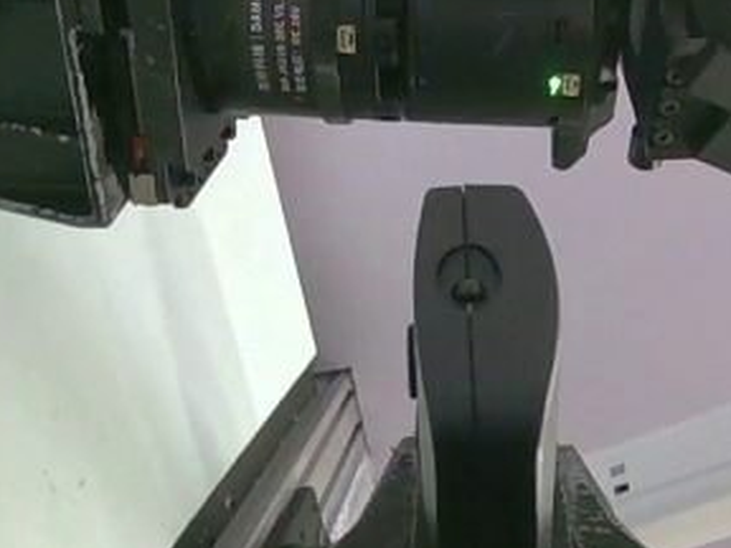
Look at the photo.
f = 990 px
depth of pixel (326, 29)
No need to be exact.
Its depth is about 25 centimeters.
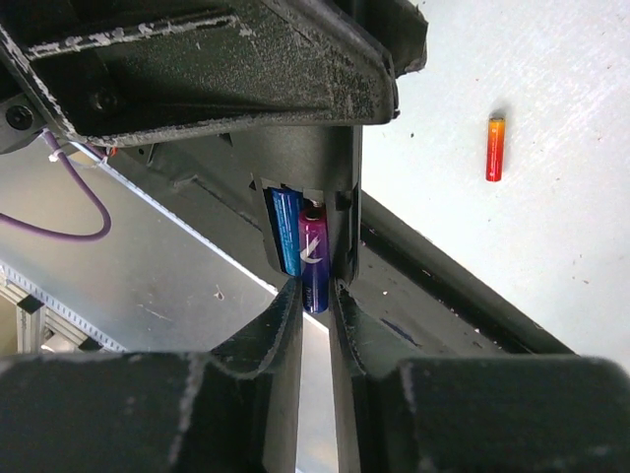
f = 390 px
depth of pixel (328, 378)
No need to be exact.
Its depth is about 48 centimeters.
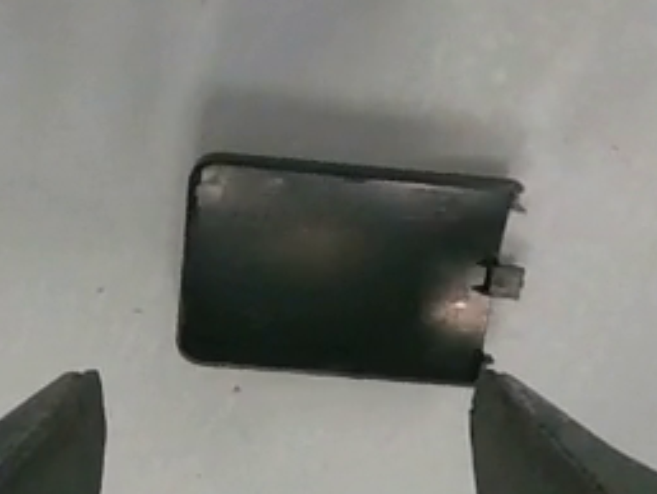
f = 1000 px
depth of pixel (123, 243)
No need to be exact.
Its depth is about 17 centimeters.
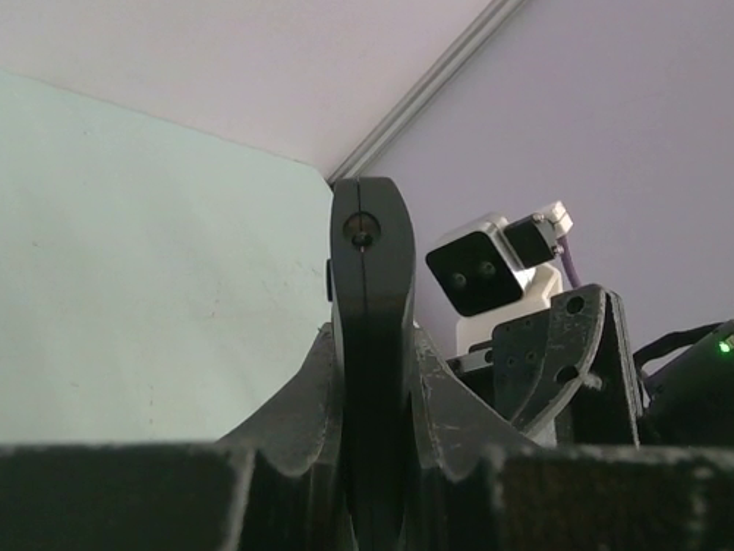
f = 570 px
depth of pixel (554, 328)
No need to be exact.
Its depth is about 22 centimeters.
